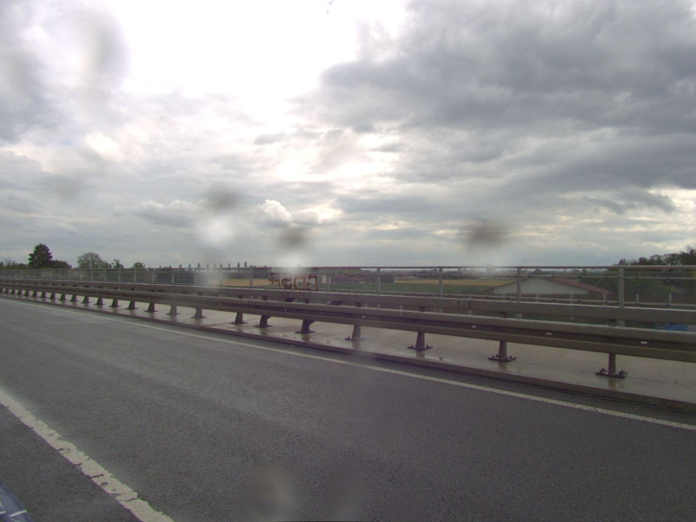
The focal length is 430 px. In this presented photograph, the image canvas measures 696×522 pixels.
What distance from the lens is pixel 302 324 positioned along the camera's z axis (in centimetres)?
976

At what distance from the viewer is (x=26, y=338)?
8677mm

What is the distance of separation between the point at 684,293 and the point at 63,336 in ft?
38.6

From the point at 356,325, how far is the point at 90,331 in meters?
6.19

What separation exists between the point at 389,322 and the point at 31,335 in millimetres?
7867

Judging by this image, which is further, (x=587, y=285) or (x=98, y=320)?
(x=98, y=320)

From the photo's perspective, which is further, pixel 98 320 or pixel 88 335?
pixel 98 320

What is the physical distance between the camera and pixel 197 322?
10.5m

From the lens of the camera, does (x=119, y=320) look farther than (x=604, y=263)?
Yes

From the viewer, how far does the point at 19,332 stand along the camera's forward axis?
9.45 meters

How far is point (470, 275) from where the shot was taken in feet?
32.8

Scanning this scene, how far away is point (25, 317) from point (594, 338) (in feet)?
46.3

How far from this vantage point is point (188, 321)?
1068cm

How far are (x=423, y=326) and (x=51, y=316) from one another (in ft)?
39.3

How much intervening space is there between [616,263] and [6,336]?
1233cm

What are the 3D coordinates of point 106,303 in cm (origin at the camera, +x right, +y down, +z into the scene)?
(-908, 157, 1592)

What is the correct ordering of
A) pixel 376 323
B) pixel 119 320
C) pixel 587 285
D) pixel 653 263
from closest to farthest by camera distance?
pixel 376 323, pixel 653 263, pixel 587 285, pixel 119 320

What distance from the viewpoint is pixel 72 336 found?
8.88 meters

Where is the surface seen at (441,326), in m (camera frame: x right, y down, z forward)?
(1.38, 0.95, 6.54)

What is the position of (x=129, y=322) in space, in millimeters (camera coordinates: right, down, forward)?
(-5723, 1561, 11112)

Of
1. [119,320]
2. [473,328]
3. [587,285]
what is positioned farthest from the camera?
[119,320]

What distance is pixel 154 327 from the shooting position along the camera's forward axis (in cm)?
1017

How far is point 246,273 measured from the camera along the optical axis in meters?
15.1
